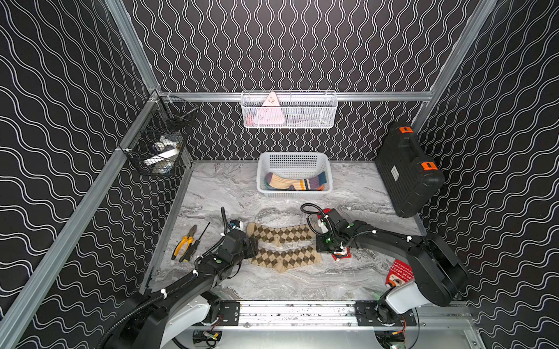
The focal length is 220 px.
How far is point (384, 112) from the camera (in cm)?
103.5
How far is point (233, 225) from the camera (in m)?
0.78
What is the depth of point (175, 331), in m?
0.53
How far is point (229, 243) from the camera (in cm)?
67.2
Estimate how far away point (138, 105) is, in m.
0.84
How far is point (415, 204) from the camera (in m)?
0.90
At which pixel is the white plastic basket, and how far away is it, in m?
(284, 175), 1.158 m
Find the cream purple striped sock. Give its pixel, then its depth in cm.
(272, 180), 110.4 cm
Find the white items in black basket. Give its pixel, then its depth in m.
(163, 160), 0.744 m
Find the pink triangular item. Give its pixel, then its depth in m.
(271, 112), 0.878 m
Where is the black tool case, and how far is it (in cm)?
(403, 173), 93.5 cm
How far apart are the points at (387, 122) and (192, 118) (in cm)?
90.8
